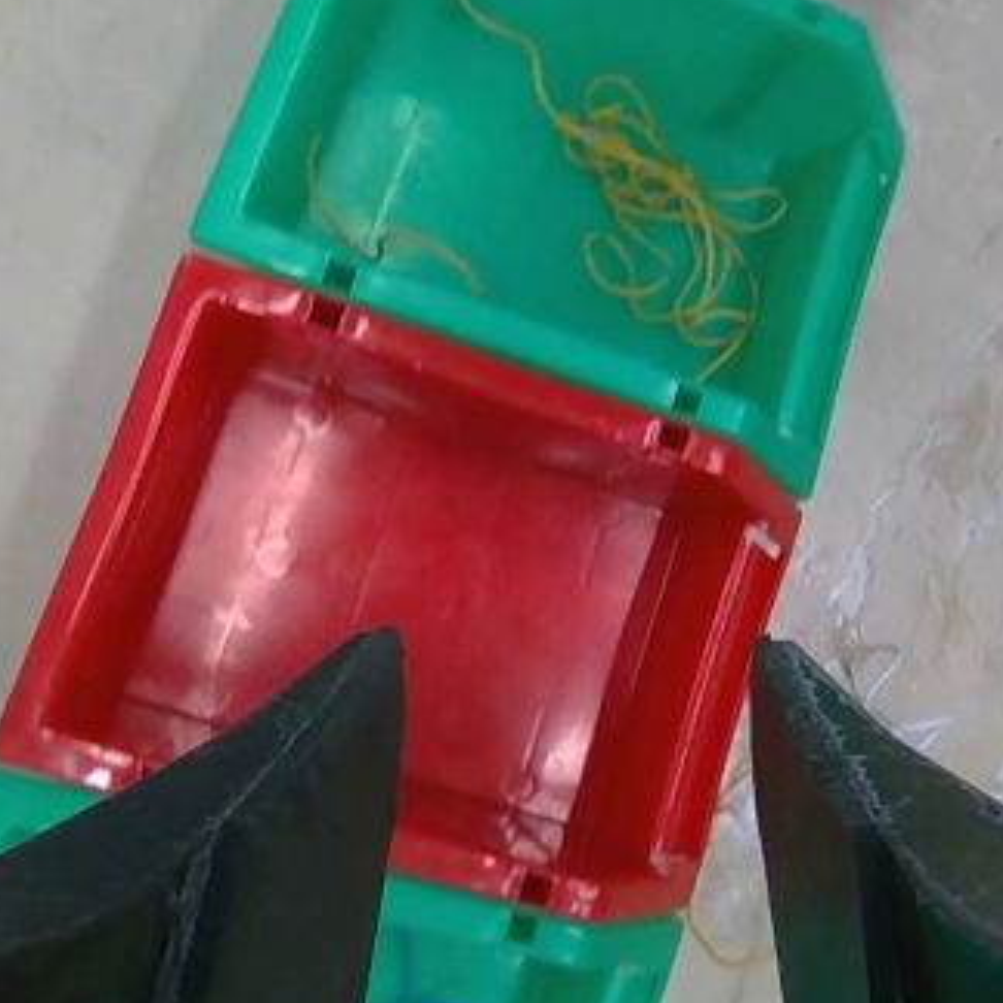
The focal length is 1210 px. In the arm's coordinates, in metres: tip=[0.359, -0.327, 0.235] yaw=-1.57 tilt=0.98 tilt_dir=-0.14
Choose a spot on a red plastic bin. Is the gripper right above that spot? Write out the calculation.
Red plastic bin: at (326, 475)
Where the gripper would land: (448, 627)
Gap right in the image ≈ -0.036 m
Gap up in the image ≈ 0.044 m
Image right, in the arm's axes = (cos(yaw), sin(yaw)) = (cos(-1.57), sin(-1.57)) = (0.001, -1.000)
Image up, in the arm's axes = (-sin(yaw), cos(yaw)) = (1.000, 0.001)
Move = gap right * image right + gap up * image up = -0.036 * (0.001, -1.000) + 0.044 * (1.000, 0.001) = (0.044, 0.036) m
Target = tip + move = (0.359, -0.327) + (0.044, 0.036) = (0.403, -0.291) m
Distance to move = sqrt(0.044^2 + 0.036^2) = 0.057 m
Lined up (within 0.02 m)? 0.057 >= 0.02, so no
